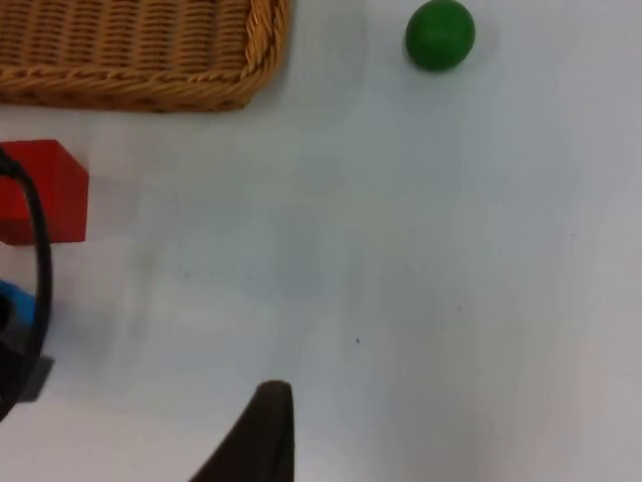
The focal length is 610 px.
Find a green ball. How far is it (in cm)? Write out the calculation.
Location: (440, 34)
Endpoints: (405, 36), (474, 36)
Size in pixels = 474 − 405 = 69 px
Real size ≈ 4.3 cm
Depth = focal length × real size / size in pixels = 610 × 4.3 / 69 = 38.0 cm
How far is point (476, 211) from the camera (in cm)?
38.6
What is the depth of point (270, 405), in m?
0.10
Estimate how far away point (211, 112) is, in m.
0.41
